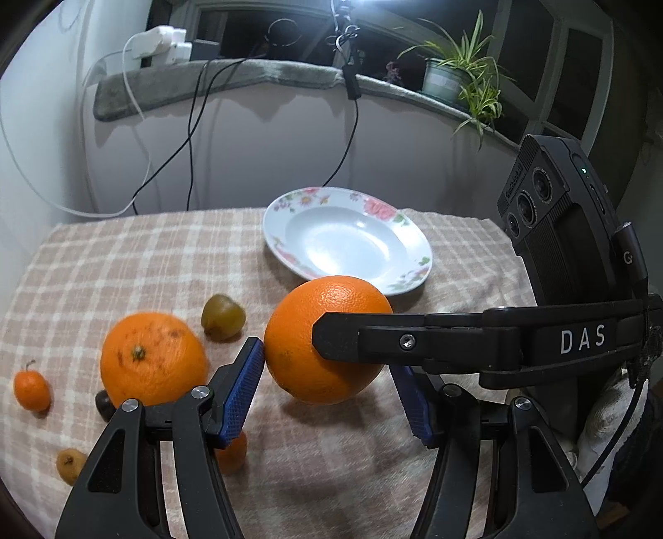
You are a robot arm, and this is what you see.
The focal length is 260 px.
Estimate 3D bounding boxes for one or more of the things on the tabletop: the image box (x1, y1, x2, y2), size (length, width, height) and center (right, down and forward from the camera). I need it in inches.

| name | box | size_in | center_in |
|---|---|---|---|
| small brown fruit | [201, 294, 246, 342] | [1.2, 1.0, 0.9] | [-3.1, 1.5, 6.7] |

